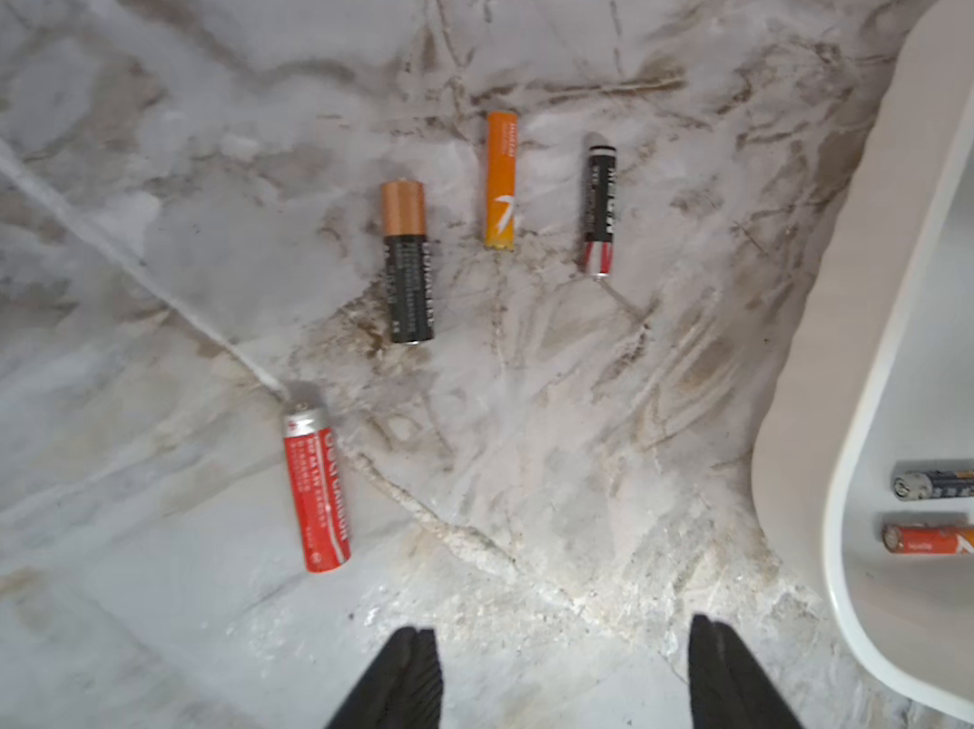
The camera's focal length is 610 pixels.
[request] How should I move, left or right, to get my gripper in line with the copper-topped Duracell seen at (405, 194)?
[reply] left
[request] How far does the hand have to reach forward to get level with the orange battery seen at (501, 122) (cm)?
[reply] around 14.4 cm
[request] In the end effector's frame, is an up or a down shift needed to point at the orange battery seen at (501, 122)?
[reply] up
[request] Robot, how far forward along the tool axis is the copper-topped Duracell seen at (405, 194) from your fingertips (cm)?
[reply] around 12.6 cm
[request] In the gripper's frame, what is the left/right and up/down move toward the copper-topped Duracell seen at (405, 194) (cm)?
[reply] 5.1 cm left / 3.1 cm up
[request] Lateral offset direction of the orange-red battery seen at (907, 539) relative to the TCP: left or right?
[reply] right
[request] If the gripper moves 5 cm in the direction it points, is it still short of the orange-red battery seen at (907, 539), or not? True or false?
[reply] true
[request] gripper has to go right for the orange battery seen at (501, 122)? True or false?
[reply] false
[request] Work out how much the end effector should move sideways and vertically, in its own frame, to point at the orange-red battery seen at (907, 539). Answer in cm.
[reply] 13.3 cm right / 9.4 cm down
